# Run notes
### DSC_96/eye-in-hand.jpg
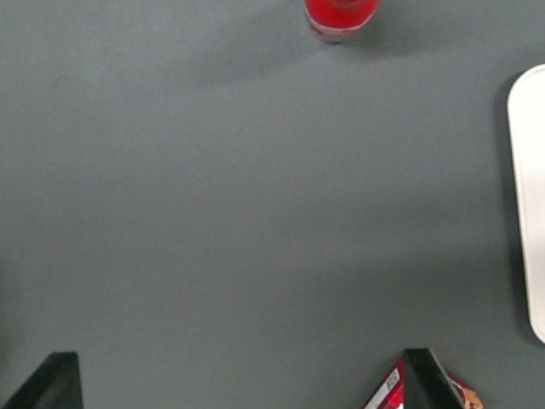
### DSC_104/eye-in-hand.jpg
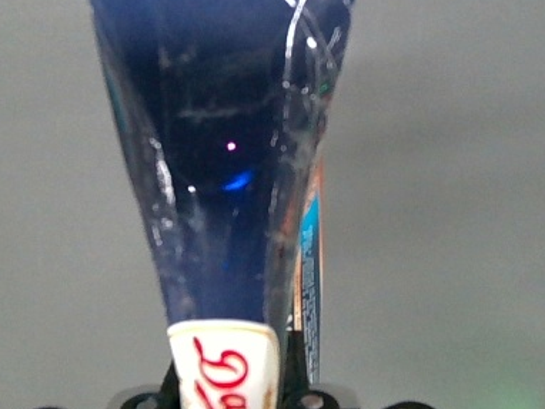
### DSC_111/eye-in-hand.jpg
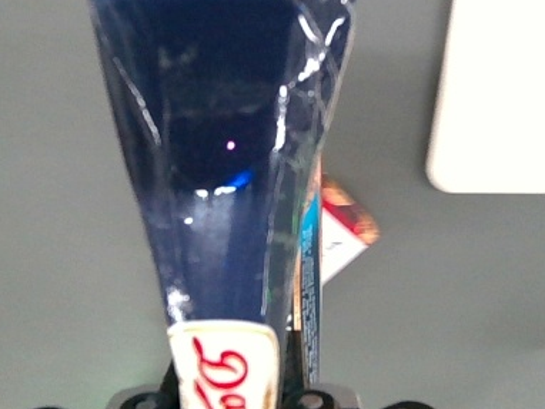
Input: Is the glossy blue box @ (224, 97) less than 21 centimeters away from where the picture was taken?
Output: yes
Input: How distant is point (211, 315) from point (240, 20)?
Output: 4.9 centimeters
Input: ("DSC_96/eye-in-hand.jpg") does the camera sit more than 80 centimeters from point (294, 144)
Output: no
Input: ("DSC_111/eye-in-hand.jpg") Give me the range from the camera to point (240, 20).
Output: 8.8 centimeters
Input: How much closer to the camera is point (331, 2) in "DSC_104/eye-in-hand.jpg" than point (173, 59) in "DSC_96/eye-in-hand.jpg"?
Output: 41.6 centimeters
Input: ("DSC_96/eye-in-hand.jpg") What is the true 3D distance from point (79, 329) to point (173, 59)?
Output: 28.3 centimeters
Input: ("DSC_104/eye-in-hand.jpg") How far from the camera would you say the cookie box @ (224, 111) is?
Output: 8.1 centimeters
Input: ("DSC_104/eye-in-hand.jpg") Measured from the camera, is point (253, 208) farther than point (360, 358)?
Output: no
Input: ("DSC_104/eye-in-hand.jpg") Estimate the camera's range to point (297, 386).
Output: 12.9 centimeters
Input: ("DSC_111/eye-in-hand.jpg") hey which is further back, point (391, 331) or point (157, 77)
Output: point (391, 331)
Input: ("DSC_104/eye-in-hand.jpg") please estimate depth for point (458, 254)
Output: 57.3 centimeters
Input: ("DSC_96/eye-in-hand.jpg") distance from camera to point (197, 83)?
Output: 50.0 centimeters
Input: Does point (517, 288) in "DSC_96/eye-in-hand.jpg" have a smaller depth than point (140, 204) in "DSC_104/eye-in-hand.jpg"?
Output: no
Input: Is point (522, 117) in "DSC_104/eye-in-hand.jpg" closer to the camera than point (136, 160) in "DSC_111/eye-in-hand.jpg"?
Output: no
